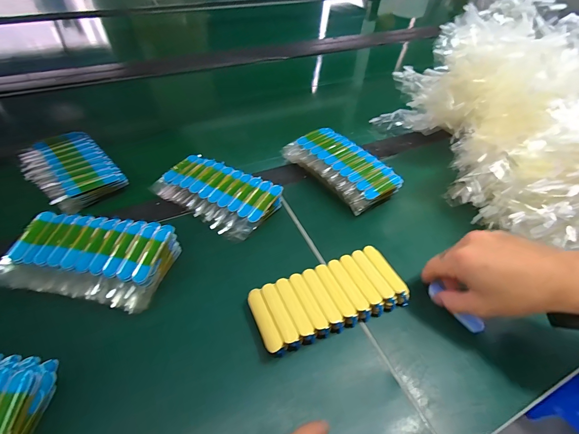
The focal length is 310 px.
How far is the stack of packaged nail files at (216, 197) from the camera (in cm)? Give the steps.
Opposite edges: (164, 173), (266, 218)
Physical span ≈ 14.6 cm
Span in the image = sqrt((266 - 164)^2 + (218 - 173)^2) = 111 px
Depth = focal length * physical span / span in the image = 310 * 14.6 / 111 = 40.8 cm
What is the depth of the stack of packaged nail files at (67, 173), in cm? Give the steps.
Opposite edges: (25, 179), (95, 142)
Physical span ≈ 11.2 cm
Span in the image = sqrt((95 - 25)^2 + (179 - 142)^2) = 79 px
Depth = focal length * physical span / span in the image = 310 * 11.2 / 79 = 43.9 cm
